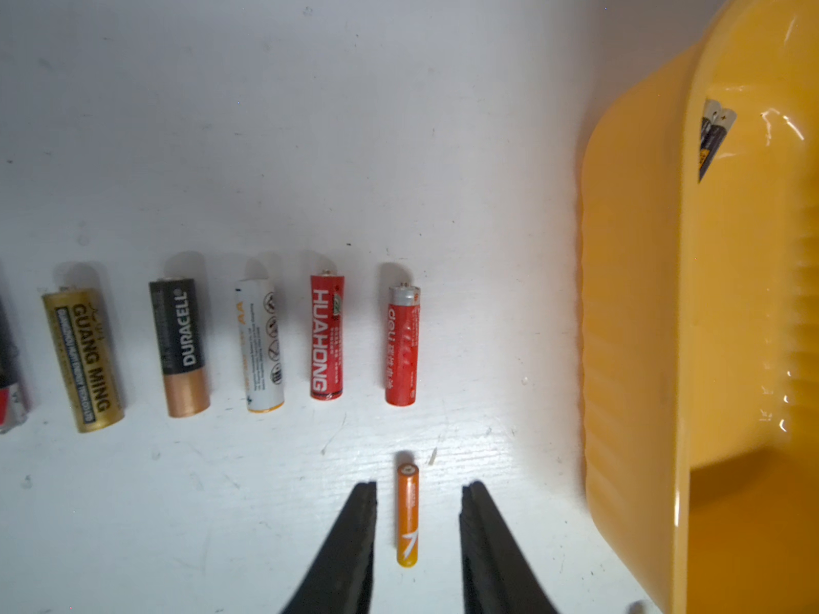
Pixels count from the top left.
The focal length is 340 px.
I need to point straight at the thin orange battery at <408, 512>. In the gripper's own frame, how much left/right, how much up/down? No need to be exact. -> 1 cm left and 6 cm down
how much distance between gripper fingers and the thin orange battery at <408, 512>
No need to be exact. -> approx 7 cm
